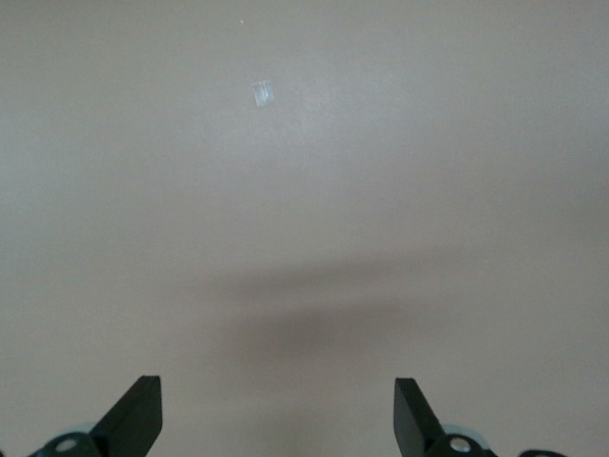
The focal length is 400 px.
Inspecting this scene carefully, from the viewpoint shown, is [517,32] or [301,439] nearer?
[517,32]

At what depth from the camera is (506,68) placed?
1.638 feet

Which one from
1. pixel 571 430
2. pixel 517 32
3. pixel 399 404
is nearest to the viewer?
pixel 399 404

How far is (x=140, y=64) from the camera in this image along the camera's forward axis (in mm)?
516

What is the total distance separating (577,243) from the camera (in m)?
0.529

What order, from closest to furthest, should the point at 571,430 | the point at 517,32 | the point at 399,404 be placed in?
the point at 399,404 < the point at 517,32 < the point at 571,430

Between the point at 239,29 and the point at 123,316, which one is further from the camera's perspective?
the point at 123,316

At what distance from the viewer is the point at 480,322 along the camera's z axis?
55.0 cm

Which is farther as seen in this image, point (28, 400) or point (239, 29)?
point (28, 400)

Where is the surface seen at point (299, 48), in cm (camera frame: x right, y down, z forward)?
(-0.7, -22.9, 50.5)

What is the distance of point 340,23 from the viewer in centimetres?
49.9

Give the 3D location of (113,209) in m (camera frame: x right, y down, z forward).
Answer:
(-0.265, -0.026, 0.546)

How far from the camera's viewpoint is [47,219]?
1.811ft

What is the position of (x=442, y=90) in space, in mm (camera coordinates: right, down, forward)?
(176, -176, 506)

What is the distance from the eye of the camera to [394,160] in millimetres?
522

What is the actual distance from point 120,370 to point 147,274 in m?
0.157

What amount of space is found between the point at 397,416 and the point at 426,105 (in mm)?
450

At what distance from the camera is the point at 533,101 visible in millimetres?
504

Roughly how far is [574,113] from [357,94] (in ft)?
0.915

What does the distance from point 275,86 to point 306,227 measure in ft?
0.621

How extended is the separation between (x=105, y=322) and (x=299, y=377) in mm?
294

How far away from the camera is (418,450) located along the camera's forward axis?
11.7 centimetres

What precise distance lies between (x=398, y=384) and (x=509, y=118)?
0.474 meters
